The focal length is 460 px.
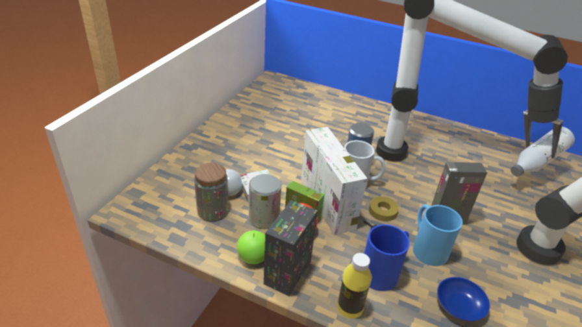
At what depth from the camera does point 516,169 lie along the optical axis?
1181mm

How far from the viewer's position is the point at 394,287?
957 mm

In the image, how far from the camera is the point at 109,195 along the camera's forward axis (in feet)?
3.66

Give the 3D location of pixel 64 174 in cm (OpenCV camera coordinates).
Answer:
(-47.9, 2.4, 96.9)

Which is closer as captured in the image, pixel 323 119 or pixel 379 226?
pixel 379 226

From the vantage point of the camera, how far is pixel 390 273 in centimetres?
91.1

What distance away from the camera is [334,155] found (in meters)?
1.04

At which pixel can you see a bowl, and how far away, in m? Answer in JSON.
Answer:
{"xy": [463, 299], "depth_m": 0.938}

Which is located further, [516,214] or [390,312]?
[516,214]

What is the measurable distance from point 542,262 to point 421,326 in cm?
35.1

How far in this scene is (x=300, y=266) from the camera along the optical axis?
0.93 metres

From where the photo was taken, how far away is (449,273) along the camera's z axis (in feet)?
3.26

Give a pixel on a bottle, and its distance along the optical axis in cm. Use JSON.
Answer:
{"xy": [354, 287], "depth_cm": 83.2}

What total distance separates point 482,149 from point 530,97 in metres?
0.28

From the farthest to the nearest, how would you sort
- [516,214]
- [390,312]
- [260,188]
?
1. [516,214]
2. [260,188]
3. [390,312]

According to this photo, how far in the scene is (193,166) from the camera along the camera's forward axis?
123.1 cm

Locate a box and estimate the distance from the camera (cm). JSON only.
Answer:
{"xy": [333, 179], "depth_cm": 100.7}

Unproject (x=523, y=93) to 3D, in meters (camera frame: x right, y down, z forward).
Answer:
(0.687, -0.207, 1.354)

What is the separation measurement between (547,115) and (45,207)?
2.23m

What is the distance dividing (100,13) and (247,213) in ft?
3.77
